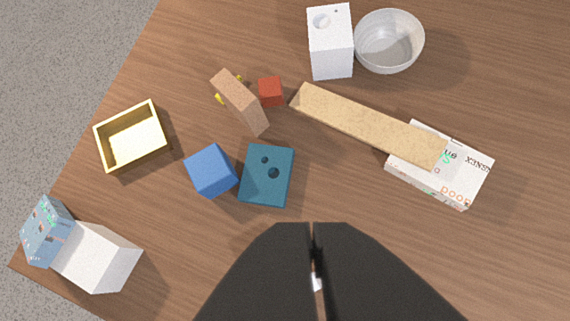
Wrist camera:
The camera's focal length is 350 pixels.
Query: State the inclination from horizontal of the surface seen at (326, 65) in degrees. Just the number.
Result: 90
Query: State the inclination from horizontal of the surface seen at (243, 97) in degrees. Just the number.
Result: 0
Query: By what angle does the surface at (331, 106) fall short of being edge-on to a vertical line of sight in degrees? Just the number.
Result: 80
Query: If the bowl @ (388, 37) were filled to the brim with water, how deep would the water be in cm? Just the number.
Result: 4
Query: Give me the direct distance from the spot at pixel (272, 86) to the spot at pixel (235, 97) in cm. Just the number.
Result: 8
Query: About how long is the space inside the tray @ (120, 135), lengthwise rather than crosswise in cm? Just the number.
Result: 8
